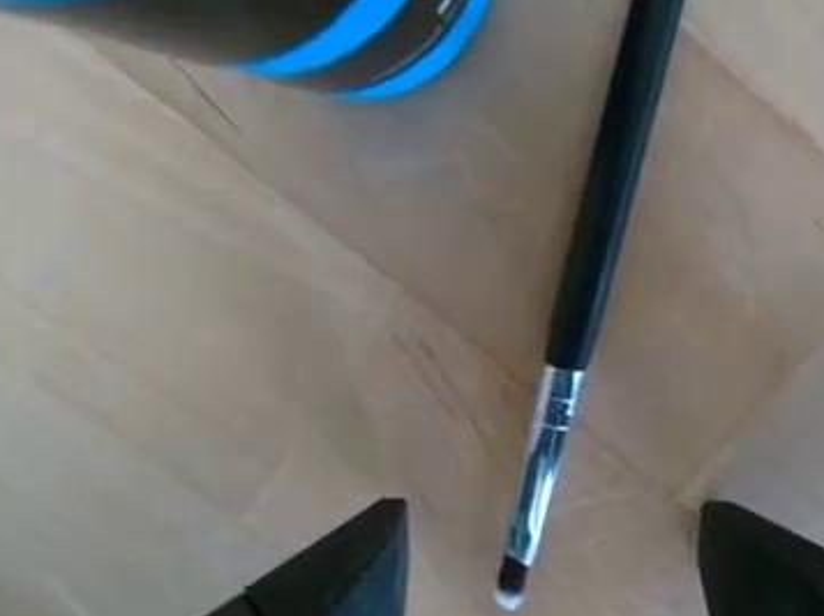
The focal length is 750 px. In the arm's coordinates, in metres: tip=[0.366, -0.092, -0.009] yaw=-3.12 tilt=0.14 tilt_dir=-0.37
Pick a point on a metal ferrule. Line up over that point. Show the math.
Metal ferrule: pixel (559, 391)
Spot straight below the gripper: (566, 525)
Error right in the picture ≈ -0.001 m
Error up in the picture ≈ 0.021 m
Picture right, in the arm's axes = (cos(yaw), sin(yaw)) = (cos(-3.12), sin(-3.12)) = (-1.000, -0.022)
Picture up, in the arm's axes = (-sin(yaw), cos(yaw)) = (0.022, -1.000)
Move = error right * picture right + error up * picture up = -0.001 * (-1.000, -0.022) + 0.021 * (0.022, -1.000) = (0.001, -0.021) m
Target = tip + move = (0.366, -0.092) + (0.001, -0.021) = (0.367, -0.113) m
Length of the move = sqrt(0.001^2 + (-0.021)^2) = 0.021 m
Lined up to begin with (within 0.02 m)? 0.021 >= 0.02, so no
